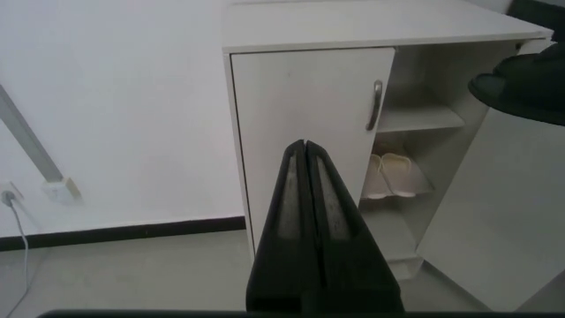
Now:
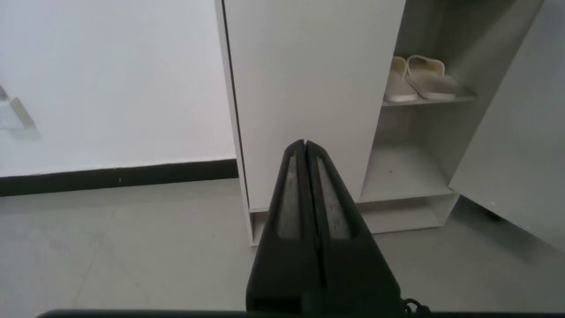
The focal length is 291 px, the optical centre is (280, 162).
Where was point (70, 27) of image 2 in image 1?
[117, 131]
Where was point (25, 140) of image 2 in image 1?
[72, 206]
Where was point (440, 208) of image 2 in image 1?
[410, 264]
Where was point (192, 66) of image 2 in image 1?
[211, 154]
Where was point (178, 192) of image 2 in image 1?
[196, 242]
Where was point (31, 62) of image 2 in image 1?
[84, 154]
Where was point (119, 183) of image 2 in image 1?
[146, 235]
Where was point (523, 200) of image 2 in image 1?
[466, 273]
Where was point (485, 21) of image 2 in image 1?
[439, 137]
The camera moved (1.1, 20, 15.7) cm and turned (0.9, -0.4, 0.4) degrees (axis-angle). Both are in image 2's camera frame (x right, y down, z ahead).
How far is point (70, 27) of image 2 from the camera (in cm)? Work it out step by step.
Match in image 1: (117, 131)
Lens distortion: small
Corrected for the turn = (117, 131) rotated by (-0.9, 0.4, -0.4) degrees = (120, 137)
Disparity in y = 137 - 27 = 110 px
Pixels from centre = 137 - 162 = -25 px
Depth = (focal length * move down - pixels from centre * move ahead) / disparity = (291 * 20 - (-25) * 15.7) / 110 = (5820 - (-392.5)) / 110 = 6212.5 / 110 = 56.5 cm
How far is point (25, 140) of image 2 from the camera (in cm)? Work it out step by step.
Match in image 1: (72, 206)
Lens distortion: small
Corrected for the turn = (72, 206) rotated by (-0.9, 0.4, -0.4) degrees = (75, 212)
Disparity in y = 212 - 140 = 72 px
Pixels from centre = 212 - 162 = 50 px
Depth = (focal length * move down - pixels from centre * move ahead) / disparity = (291 * 20 - 50 * 15.7) / 72 = (5820 - 785) / 72 = 5035 / 72 = 69.9 cm
